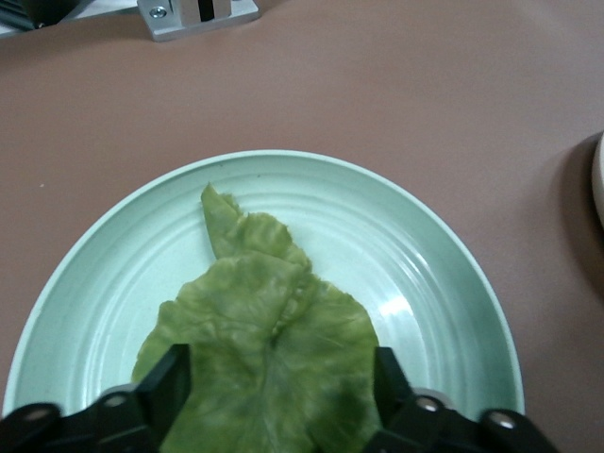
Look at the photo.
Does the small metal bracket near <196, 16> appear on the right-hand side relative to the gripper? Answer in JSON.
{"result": false}

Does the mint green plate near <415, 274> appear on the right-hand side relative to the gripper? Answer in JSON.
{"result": true}

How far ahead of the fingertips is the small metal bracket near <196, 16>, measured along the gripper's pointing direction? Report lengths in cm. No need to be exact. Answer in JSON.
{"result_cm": 11}

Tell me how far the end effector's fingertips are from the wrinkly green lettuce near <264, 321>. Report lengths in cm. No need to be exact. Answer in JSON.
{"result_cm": 3}

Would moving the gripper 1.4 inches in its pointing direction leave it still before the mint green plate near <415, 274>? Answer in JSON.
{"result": false}

